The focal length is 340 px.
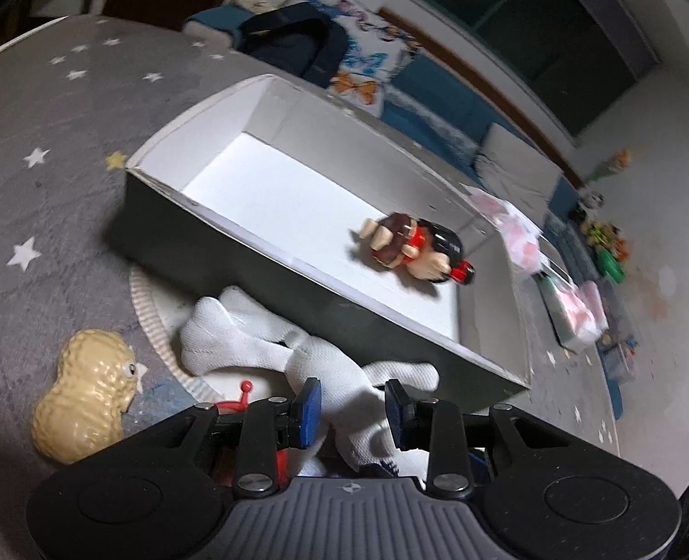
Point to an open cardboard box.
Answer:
(180, 227)

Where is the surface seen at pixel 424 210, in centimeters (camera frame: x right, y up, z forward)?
(8.2, 7.2, 33.6)

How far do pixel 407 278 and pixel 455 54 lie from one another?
2.192 meters

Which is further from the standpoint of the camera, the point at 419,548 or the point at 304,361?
the point at 304,361

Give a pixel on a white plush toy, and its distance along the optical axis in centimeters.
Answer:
[277,348], 16.7 centimeters

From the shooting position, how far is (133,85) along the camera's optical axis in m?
0.269

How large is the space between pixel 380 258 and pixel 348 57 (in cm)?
141.5

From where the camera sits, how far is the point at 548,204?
1876mm

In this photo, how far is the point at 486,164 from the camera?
179.9 centimetres

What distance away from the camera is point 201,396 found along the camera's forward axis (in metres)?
0.164

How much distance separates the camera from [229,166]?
0.267 metres

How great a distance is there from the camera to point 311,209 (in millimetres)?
291

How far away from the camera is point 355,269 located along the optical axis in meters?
0.278

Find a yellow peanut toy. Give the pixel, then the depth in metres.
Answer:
(87, 394), 0.102 metres

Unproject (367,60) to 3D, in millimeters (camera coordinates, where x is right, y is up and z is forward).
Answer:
(99, 1021, 1310)

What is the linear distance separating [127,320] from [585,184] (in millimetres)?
3056

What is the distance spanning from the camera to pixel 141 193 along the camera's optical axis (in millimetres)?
137

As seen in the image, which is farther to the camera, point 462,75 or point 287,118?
point 462,75

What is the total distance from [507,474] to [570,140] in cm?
330.2

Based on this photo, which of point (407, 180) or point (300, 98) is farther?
point (407, 180)

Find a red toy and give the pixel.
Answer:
(242,399)
